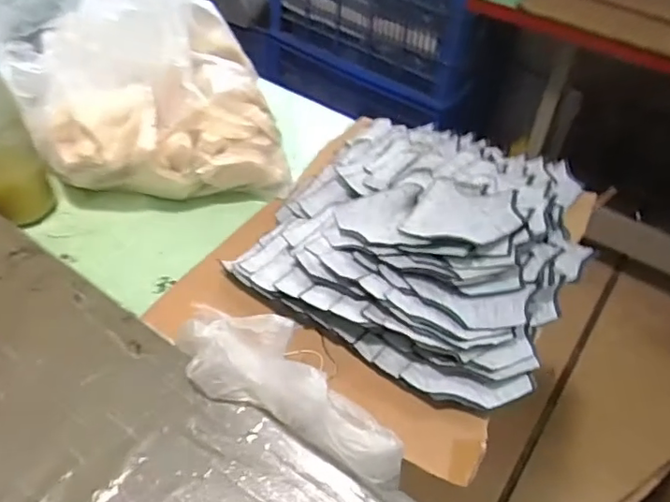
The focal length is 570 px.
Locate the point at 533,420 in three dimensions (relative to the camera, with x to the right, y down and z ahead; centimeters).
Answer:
(46.1, 39.2, 133.3)

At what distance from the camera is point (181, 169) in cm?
70.0

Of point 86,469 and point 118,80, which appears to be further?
point 118,80

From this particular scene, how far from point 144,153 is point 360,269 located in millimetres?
292

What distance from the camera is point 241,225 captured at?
72.0cm

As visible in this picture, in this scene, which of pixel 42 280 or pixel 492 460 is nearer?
pixel 42 280

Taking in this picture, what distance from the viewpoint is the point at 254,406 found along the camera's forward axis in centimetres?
50.0

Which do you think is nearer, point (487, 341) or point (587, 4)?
point (487, 341)

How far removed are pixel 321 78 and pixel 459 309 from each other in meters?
1.334

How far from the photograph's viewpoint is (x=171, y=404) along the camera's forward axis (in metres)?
0.506

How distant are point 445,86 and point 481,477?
978 millimetres

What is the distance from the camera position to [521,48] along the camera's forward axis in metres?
1.579

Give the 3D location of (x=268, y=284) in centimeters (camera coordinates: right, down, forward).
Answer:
(-7.1, 3.5, 61.2)

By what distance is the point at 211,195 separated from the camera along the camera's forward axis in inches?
30.35

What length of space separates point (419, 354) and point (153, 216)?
371mm

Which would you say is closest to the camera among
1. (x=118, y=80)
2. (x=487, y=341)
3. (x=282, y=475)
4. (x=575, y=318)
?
(x=282, y=475)

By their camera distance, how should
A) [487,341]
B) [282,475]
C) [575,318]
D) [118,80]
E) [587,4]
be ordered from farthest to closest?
[575,318] > [587,4] > [118,80] > [487,341] > [282,475]

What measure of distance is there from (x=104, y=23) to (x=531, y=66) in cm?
120.6

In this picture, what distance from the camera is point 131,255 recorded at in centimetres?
68.9

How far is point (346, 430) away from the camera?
1.572ft

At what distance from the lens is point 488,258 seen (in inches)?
23.70

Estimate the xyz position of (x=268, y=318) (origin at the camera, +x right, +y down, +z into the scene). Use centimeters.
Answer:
(-6.2, 6.3, 53.2)
